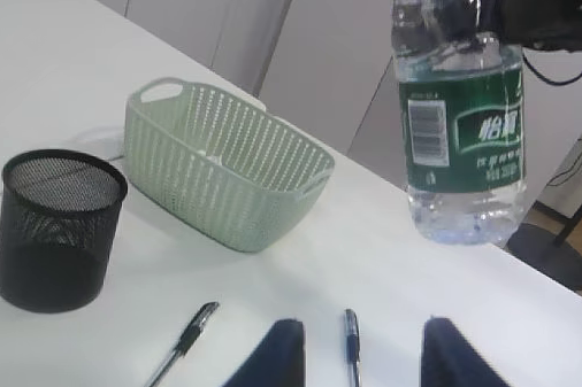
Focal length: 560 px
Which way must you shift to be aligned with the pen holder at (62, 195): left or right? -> Left
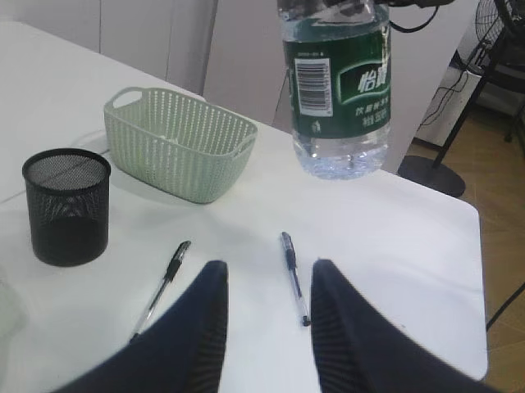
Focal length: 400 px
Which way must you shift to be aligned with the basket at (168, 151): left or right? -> Left
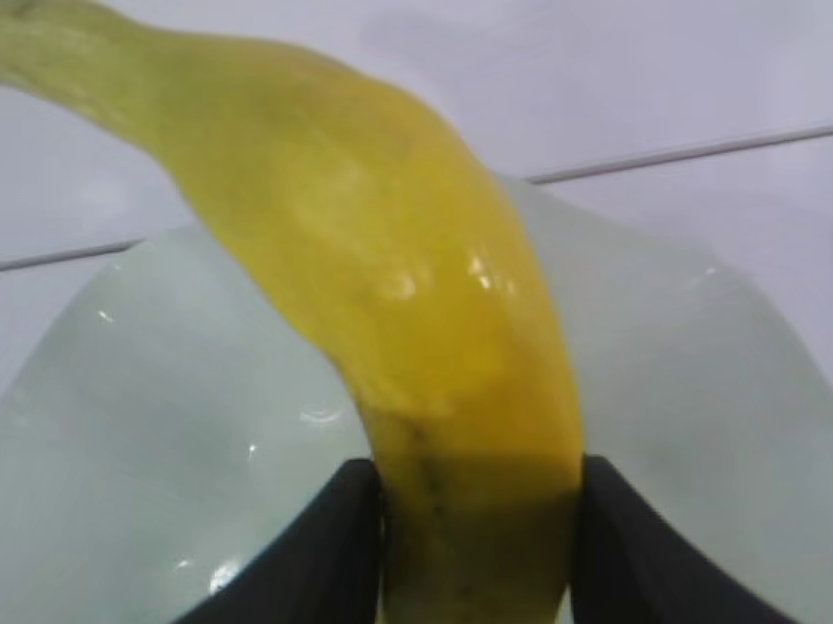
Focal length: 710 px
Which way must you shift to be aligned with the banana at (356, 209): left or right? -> Left
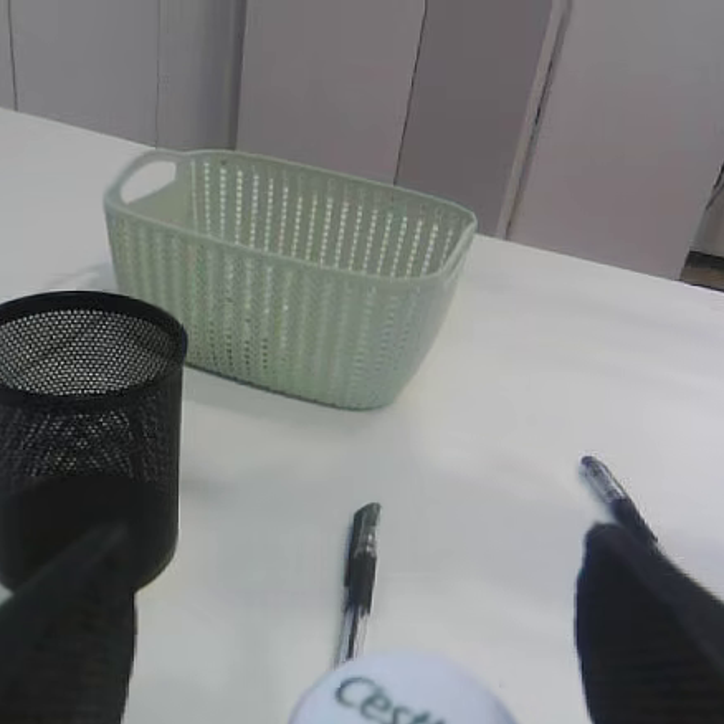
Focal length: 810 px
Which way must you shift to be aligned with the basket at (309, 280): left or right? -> Left
